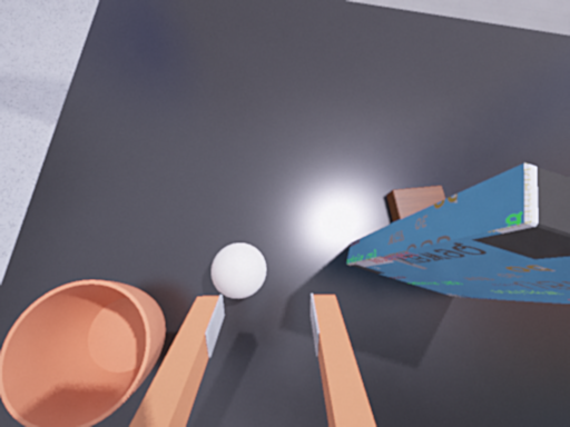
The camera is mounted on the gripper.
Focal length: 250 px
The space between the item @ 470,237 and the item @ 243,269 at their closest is 7.6 cm.
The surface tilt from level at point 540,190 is 0°.
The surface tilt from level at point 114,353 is 0°.
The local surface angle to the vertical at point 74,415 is 4°.
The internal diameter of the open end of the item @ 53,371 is 7.4 cm.
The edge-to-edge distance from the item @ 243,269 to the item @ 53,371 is 4.1 cm.
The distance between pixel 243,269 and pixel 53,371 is 13.7 cm.
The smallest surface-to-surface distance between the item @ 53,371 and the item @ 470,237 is 15.3 cm.
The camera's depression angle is 73°.
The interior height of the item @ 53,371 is 5.5 cm.
